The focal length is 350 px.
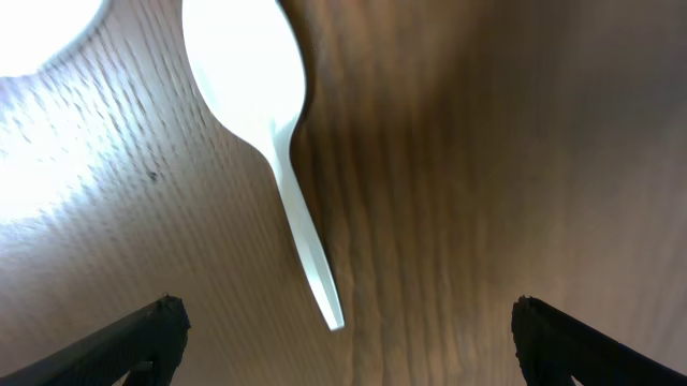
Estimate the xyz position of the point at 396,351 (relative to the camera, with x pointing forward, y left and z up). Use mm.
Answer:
(205, -30, -93)

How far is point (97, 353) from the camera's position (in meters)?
0.064

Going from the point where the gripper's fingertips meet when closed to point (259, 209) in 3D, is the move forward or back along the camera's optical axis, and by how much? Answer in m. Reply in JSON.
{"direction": "forward", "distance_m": 0.062}

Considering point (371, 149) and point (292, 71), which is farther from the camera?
point (371, 149)

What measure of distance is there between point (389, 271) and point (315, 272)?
0.039m

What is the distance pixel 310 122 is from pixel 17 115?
0.351 feet

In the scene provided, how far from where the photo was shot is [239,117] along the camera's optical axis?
138 mm

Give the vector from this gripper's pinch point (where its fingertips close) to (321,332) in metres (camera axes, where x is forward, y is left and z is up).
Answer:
(0.094, 0.012, -0.042)

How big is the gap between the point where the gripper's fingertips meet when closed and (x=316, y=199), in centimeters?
7.3

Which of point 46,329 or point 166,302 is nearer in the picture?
point 166,302

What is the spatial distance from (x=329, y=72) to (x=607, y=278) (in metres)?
0.215

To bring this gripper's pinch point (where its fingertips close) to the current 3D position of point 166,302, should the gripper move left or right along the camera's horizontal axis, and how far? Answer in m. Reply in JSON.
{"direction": "left", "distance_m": 0.045}

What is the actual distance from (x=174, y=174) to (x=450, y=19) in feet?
0.431

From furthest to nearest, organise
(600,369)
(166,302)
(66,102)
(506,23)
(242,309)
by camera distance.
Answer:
1. (242,309)
2. (506,23)
3. (66,102)
4. (166,302)
5. (600,369)

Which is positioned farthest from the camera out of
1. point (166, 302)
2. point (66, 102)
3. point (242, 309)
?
point (242, 309)

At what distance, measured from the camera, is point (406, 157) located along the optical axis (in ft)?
0.531

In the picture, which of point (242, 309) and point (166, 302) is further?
point (242, 309)

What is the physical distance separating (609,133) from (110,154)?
23.6 cm

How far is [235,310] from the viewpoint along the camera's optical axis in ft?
0.569

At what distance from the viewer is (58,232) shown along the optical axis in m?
0.143

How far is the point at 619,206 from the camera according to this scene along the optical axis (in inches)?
7.84

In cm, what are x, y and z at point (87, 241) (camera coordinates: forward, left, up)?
(14.7, 11.0, -2.0)

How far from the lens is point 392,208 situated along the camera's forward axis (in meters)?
0.170

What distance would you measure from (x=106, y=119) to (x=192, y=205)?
46 mm

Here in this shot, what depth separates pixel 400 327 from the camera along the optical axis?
19.9 cm

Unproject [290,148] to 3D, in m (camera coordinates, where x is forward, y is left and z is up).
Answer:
(0.149, 0.024, 0.019)

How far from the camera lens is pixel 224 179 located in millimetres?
149
